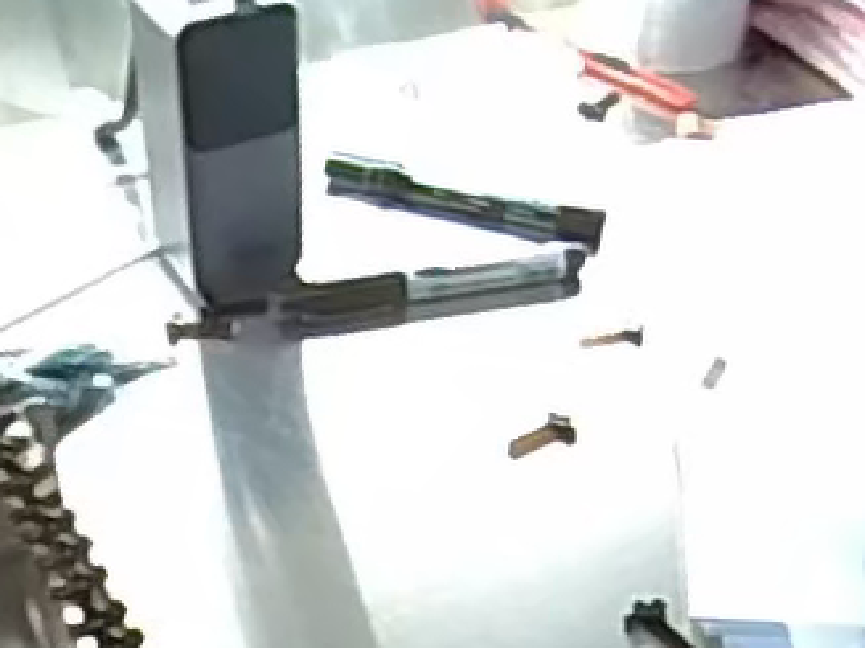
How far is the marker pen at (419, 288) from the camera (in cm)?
66.3
